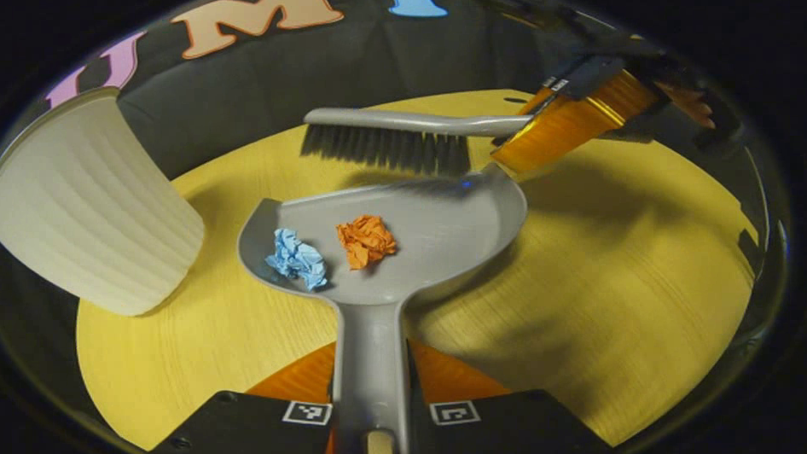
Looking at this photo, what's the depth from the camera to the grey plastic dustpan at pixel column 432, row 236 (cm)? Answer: 20.9 centimeters
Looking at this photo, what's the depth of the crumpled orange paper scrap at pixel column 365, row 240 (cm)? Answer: 20.0 centimeters
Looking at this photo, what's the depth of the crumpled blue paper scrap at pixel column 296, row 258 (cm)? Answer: 20.0 centimeters
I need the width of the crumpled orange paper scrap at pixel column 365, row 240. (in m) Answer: 0.037 meters
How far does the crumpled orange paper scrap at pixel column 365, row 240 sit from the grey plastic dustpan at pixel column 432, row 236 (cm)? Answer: 5.2 centimeters
